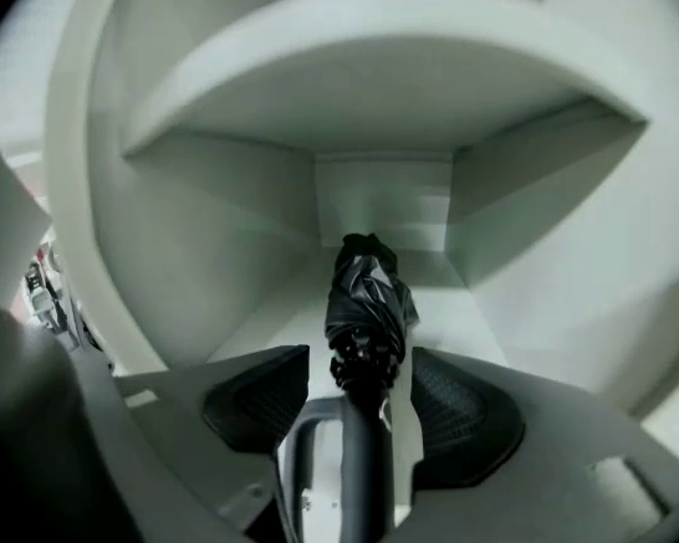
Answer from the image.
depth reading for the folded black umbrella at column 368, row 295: 119 millimetres
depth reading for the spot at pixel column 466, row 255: 237 millimetres
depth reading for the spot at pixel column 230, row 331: 198 millimetres
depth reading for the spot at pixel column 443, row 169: 289 millimetres
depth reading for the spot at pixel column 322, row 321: 210 millimetres
